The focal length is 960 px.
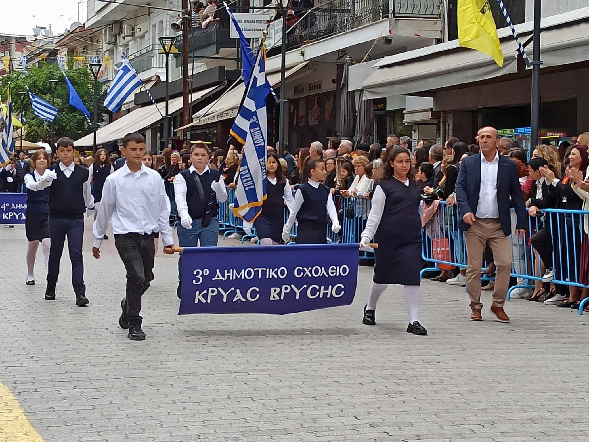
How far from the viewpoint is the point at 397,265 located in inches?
350

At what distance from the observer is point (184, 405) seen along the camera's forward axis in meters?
6.01

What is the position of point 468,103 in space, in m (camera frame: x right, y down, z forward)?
(3.46, -2.35, 19.05)

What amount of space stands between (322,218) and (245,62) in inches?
227

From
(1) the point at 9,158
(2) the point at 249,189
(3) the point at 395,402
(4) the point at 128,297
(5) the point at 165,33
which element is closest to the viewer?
(3) the point at 395,402

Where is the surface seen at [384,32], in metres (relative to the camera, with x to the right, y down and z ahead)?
(2.02, -4.24, 21.55)

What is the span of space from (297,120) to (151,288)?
18640mm

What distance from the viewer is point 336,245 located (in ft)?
29.8

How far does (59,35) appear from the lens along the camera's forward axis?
6322 centimetres

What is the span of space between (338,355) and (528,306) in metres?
3.81

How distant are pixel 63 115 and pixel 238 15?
35872 millimetres

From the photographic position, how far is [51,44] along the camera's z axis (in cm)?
7612

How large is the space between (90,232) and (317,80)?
9073 mm

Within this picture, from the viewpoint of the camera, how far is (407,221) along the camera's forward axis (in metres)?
8.91

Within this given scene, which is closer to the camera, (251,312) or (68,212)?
(251,312)

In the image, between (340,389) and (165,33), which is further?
(165,33)

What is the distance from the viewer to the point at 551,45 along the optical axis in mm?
12484

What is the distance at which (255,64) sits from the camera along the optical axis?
10820mm

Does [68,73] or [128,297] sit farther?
[68,73]

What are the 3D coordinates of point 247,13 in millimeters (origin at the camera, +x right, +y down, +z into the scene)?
(-1036, -4589, 21203)

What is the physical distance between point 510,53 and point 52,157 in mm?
30247

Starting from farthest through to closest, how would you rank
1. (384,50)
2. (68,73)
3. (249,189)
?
(68,73) > (384,50) > (249,189)

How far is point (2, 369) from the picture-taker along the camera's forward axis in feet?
23.2
